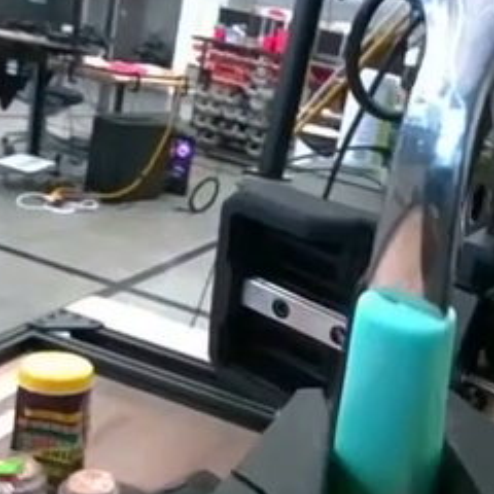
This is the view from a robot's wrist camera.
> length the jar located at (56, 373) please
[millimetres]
84 mm.
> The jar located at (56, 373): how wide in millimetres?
47 mm.
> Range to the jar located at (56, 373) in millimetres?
453 mm.
